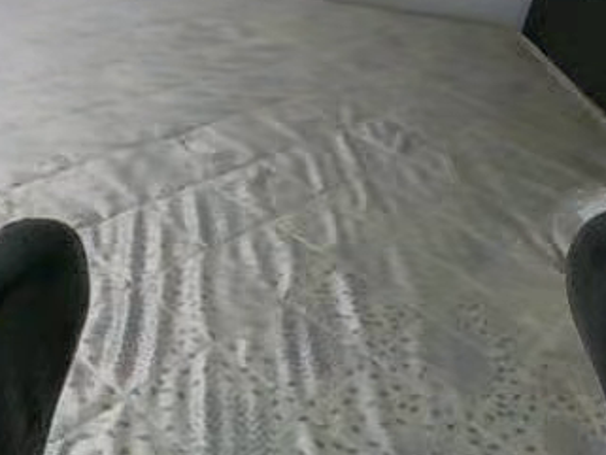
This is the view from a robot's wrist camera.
(1) Straight-line distance, the spot at (493, 257) to the spot at (605, 238) in inches?
Solution: The distance is about 30.3 inches.
(2) Tell me how far into the scene the spot at (499, 421) sits, measured from the camera. [inches]
Solution: Its depth is about 25.4 inches.
(3) For this image, is the camera closer to the spot at (261, 104) or not, when compared with the spot at (493, 257)? Yes or no?
Solution: No.
